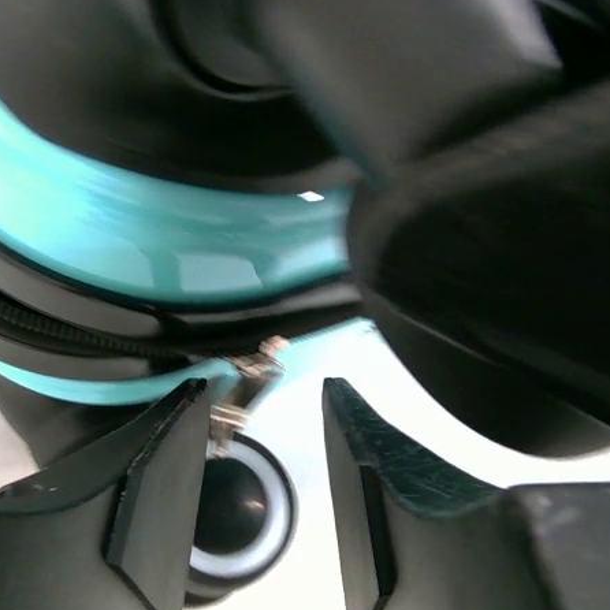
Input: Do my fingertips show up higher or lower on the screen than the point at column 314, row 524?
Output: higher
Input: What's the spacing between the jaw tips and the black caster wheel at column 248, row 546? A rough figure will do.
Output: 9 centimeters
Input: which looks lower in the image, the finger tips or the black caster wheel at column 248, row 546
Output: the black caster wheel at column 248, row 546
